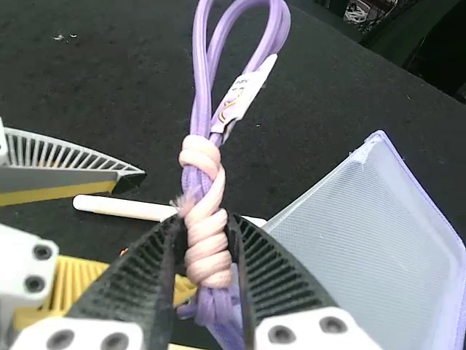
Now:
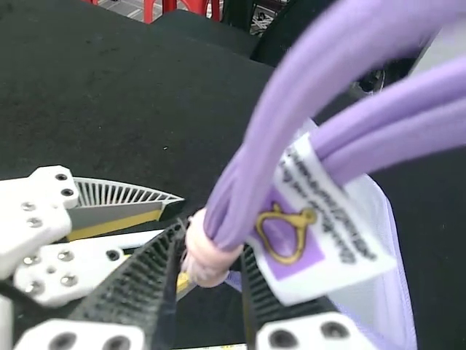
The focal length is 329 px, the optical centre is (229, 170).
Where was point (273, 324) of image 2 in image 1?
on the gripper
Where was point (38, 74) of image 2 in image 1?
[140, 27]
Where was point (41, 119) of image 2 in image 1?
[136, 74]
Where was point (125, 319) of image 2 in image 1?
on the gripper
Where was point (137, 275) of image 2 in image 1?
on the gripper
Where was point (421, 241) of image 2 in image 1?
out of view
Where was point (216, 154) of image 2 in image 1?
[314, 156]
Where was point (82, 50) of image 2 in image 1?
[188, 12]
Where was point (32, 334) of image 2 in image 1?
on the gripper
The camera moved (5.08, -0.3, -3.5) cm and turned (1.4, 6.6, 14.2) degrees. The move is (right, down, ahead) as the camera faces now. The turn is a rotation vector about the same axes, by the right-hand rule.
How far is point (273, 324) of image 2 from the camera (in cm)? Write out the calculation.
Same point in image 1: it moves with the camera, so can't triangulate
Depth ≈ 7.6 cm
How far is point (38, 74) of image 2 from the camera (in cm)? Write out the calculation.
Same point in image 1: (140, 27)
Lens distortion: small
Without the rotation = (140, 27) rotated by (-1.4, -6.6, -14.2) degrees = (66, 62)
Disparity in x = 66 - 38 = 28 px
Pixels from centre = 66 - 229 = -163 px
Depth = (focal length × move right - pixels from centre × move ahead) / disparity = (329 × 5.08 - (-163) × (-3.5)) / 28 = (1671.32 - 570.5) / 28 = 1100.82 / 28 = 39.3 cm
